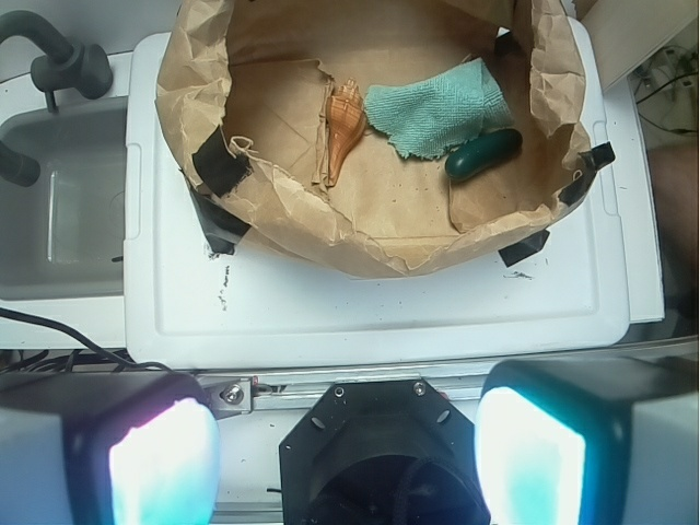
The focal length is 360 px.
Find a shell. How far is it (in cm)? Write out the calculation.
Pixel: (343, 124)
Endpoints: (329, 133), (363, 132)
Span in pixels = sqrt((363 - 329)^2 + (133 - 132)^2) = 34 px
Real span ≈ 2.7 cm
Depth = focal length * real span / span in pixels = 360 * 2.7 / 34 = 28.6 cm
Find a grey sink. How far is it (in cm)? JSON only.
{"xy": [56, 209], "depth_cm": 38.5}
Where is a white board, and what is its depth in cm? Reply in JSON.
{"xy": [383, 306], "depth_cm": 28.7}
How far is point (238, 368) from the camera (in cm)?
29.0
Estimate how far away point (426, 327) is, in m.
0.285
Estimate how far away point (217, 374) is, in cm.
28.7
